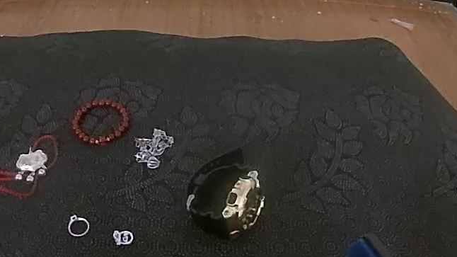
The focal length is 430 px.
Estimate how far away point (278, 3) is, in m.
1.57
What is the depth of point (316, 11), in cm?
152.6
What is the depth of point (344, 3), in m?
1.59
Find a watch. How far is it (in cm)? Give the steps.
Location: (226, 201)
Opposite edges: (194, 223), (258, 172)
Apparent size = sqrt((258 - 194)^2 + (223 - 172)^2) = 82 px
Real size: about 6.9 cm
Distance = focal length * real size / apparent size = 430 * 6.9 / 82 = 36.2 cm
